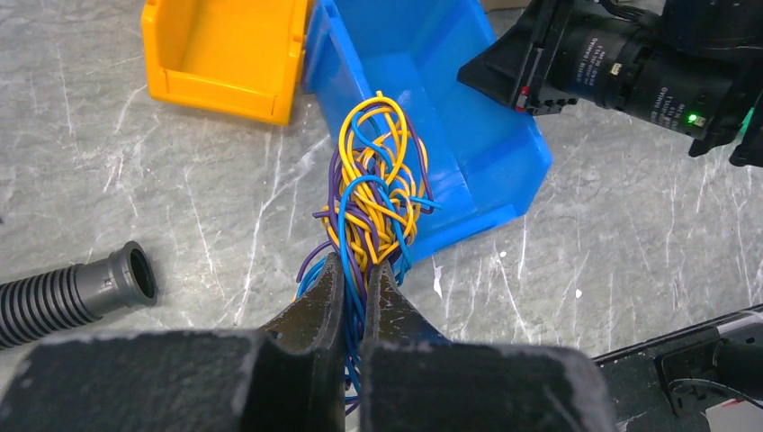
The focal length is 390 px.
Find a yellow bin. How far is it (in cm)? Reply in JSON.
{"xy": [220, 44], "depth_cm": 38.5}
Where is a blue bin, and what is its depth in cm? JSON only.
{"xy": [393, 47], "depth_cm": 43.0}
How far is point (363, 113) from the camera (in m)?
0.150
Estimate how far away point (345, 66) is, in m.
0.299
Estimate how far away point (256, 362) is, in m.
0.035
